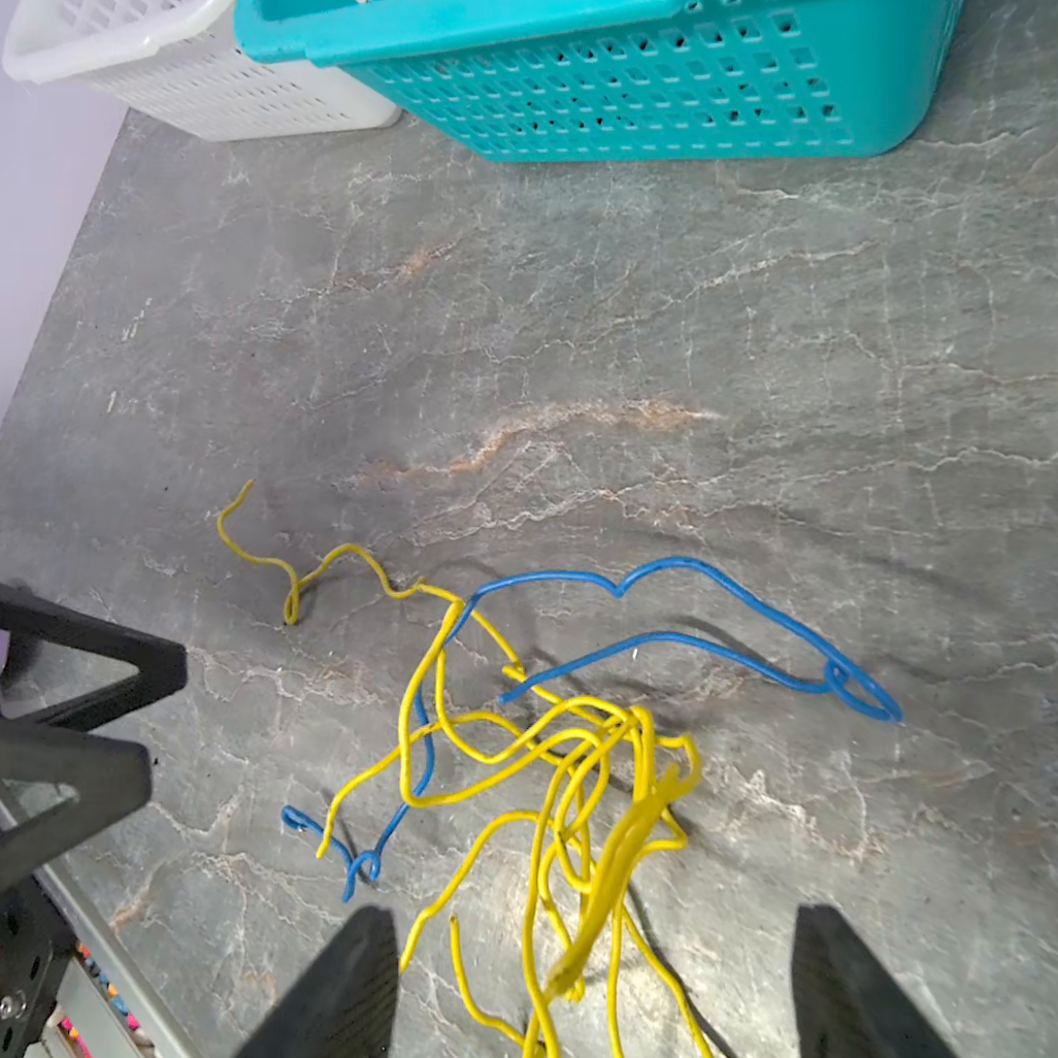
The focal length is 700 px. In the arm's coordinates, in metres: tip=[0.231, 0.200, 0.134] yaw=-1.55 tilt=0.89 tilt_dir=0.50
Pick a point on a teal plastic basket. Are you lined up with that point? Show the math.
Teal plastic basket: at (571, 54)
Spot straight below the gripper: (799, 854)
Offset right in the image ≈ -0.029 m
Offset up in the image ≈ 0.213 m
Image right, in the arm's axes = (cos(yaw), sin(yaw)) = (cos(-1.55), sin(-1.55)) = (0.021, -1.000)
Image up, in the arm's axes = (-sin(yaw), cos(yaw)) = (1.000, 0.021)
Move = offset right × image right + offset up × image up = -0.029 × (0.021, -1.000) + 0.213 × (1.000, 0.021) = (0.212, 0.033) m
Goal = tip + move = (0.231, 0.200) + (0.212, 0.033) = (0.443, 0.233) m
Length of the move = √(0.212² + 0.033²) = 0.215 m
Lined up (within 0.02 m)? 0.215 ≥ 0.02, so no
